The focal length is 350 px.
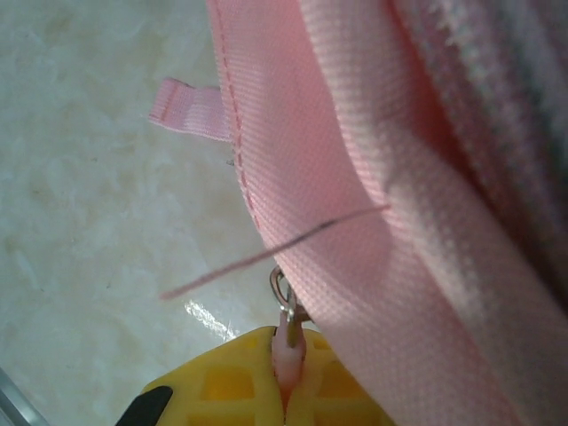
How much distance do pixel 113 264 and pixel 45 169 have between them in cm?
8.2

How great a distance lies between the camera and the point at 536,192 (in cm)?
6.7

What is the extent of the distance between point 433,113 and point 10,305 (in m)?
0.253

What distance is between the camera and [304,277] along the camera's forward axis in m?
0.070

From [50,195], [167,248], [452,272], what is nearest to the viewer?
[452,272]

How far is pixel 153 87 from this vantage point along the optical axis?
199 mm

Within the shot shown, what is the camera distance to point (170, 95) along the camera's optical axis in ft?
0.639

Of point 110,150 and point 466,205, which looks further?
point 110,150

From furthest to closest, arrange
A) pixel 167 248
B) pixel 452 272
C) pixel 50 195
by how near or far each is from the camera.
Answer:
pixel 50 195 > pixel 167 248 > pixel 452 272

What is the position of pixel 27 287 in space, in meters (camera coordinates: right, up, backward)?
(-0.155, -0.043, -0.208)

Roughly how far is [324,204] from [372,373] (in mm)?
34

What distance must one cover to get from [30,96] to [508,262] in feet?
0.916

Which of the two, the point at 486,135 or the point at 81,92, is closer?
the point at 486,135

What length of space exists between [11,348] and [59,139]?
0.128 m

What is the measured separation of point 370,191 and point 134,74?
0.188 metres

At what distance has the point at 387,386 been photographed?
0.060 metres

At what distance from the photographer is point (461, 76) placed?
0.228ft

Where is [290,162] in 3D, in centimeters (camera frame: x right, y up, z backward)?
(0.1, 1.2, -7.9)

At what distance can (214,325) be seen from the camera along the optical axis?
0.559ft

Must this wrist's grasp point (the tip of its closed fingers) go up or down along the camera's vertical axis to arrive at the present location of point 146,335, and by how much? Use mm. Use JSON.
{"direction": "down", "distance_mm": 27}

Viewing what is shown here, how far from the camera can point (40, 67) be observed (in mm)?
228

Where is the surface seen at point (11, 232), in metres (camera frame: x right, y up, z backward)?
(-0.172, -0.010, -0.217)

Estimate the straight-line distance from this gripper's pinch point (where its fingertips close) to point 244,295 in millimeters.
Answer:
77

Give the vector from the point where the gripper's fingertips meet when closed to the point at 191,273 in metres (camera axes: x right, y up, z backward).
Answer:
(-0.048, 0.006, -0.084)

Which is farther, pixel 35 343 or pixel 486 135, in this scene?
pixel 35 343

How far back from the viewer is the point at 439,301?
0.204 ft

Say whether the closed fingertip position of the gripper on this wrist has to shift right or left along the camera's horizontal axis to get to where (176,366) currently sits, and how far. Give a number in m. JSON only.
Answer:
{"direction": "left", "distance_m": 0.055}
